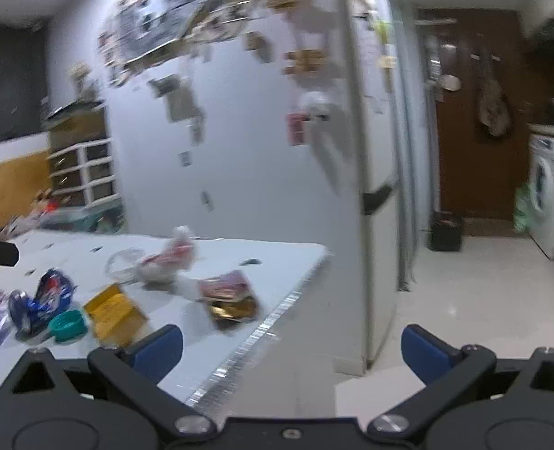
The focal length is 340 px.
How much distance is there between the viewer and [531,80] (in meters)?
2.098

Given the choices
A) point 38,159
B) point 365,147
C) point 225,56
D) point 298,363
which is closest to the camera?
point 298,363

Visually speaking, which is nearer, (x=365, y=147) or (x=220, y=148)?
(x=365, y=147)

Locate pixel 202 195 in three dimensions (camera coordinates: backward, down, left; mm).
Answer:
(-1301, -115, 293)

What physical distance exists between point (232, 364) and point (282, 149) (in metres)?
0.895

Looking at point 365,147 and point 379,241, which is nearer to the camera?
point 365,147

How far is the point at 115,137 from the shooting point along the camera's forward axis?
1458 mm

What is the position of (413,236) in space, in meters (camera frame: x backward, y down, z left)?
(-1.971, 0.067, -0.838)

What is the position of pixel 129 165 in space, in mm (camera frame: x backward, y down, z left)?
(-1460, -281, 689)

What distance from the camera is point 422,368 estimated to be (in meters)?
0.105

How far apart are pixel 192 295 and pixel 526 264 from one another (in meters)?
2.258

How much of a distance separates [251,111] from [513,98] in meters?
2.490

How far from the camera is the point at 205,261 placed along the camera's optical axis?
0.523 meters

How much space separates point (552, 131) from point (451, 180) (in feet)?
3.719

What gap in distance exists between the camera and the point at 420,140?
8.206 feet

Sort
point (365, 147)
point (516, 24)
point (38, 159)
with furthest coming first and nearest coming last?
point (516, 24)
point (38, 159)
point (365, 147)

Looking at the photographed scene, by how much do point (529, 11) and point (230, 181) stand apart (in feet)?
8.768

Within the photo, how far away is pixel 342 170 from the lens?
1019 millimetres

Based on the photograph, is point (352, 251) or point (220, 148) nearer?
point (352, 251)

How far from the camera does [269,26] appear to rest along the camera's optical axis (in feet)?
3.183

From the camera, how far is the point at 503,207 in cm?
252.0

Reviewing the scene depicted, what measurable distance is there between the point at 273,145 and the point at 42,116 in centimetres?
157.4

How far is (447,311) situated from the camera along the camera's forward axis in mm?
1520
